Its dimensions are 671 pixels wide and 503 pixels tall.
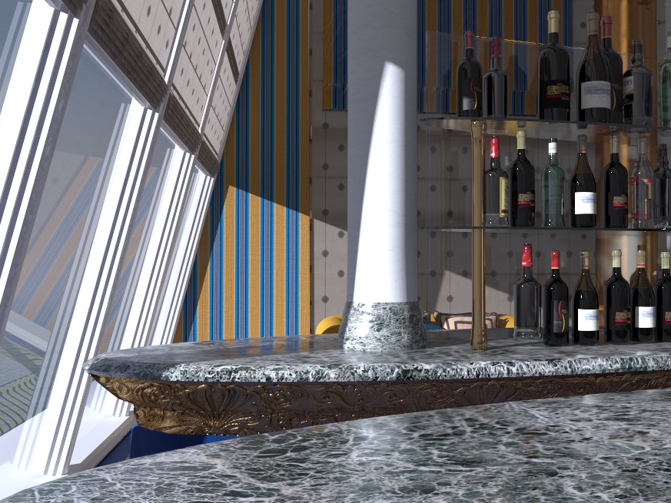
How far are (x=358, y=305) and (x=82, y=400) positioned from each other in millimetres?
2807

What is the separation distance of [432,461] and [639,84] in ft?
10.0

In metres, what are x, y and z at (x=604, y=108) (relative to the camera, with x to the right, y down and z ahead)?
(0.68, -0.36, 1.70)

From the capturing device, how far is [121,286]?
2407cm

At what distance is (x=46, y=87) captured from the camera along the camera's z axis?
2.45m

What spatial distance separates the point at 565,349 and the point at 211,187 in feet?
18.5

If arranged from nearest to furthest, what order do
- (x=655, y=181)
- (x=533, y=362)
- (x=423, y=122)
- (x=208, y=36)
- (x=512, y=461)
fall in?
1. (x=512, y=461)
2. (x=533, y=362)
3. (x=423, y=122)
4. (x=655, y=181)
5. (x=208, y=36)

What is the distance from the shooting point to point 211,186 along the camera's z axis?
22.6ft

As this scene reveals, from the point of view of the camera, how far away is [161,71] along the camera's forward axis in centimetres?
386

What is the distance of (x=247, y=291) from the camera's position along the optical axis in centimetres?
699

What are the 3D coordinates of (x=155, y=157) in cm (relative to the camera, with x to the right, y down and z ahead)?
(-642, -338, 2475)

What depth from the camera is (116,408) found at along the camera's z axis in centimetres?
538

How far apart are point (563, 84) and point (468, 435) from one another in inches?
45.9

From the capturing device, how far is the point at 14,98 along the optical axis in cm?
505

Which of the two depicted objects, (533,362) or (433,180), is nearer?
(533,362)

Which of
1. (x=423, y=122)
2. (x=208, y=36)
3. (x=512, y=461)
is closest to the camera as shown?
(x=512, y=461)

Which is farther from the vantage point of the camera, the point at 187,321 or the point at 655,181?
the point at 187,321

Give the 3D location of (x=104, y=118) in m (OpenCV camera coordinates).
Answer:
(-7.94, -4.59, 23.96)

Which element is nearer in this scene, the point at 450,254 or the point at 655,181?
the point at 450,254

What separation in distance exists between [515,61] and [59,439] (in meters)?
3.29

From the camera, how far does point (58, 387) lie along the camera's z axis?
7819 mm

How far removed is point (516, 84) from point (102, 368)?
1258 millimetres

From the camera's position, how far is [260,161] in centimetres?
702
